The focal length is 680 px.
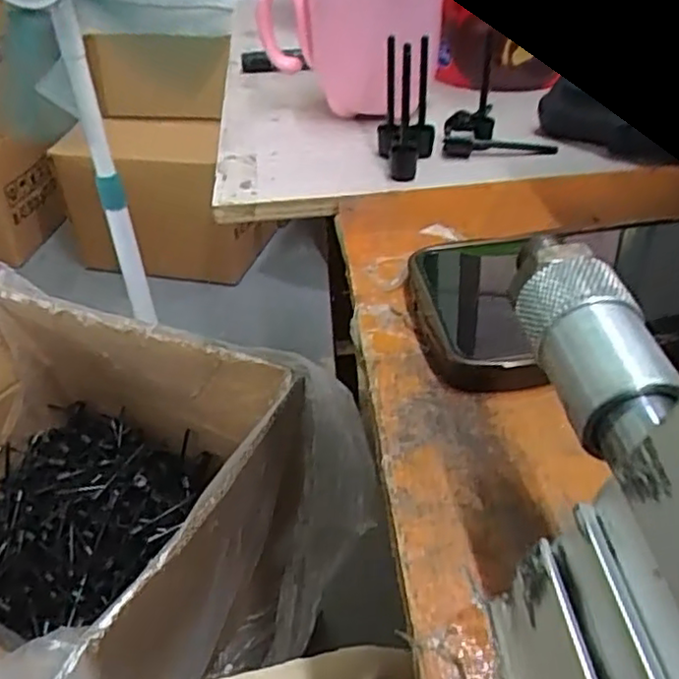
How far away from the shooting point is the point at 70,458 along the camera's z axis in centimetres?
86.9

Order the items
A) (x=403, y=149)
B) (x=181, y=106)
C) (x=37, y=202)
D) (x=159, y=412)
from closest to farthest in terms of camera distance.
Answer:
(x=403, y=149)
(x=159, y=412)
(x=181, y=106)
(x=37, y=202)

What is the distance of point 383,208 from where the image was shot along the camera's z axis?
335 mm

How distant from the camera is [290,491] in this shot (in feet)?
2.20

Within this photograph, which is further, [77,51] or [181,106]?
[181,106]

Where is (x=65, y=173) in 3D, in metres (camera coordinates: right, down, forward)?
(-0.630, -0.381, 1.569)

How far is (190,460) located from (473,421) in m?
0.68

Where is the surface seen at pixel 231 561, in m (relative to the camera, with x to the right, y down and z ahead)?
(-0.086, 0.177, 0.546)

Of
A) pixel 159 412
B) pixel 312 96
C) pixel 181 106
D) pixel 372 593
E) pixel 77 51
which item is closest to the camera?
pixel 312 96

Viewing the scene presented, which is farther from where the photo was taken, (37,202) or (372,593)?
(37,202)

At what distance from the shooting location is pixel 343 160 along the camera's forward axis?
1.336ft

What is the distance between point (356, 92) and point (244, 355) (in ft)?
1.04

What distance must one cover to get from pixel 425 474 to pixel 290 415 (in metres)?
0.43

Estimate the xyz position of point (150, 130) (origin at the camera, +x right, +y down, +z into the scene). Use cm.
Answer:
(-44.6, -49.3, 160.8)

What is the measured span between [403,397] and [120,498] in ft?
2.17

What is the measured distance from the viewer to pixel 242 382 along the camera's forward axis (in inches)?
27.53

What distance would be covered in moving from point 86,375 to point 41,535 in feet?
0.66

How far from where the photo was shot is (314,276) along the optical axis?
160.0cm

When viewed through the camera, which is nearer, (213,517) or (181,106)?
(213,517)

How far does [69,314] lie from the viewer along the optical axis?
29.38 inches

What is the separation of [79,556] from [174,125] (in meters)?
1.06

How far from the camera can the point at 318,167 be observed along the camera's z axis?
40.9cm

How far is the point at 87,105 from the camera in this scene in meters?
0.97
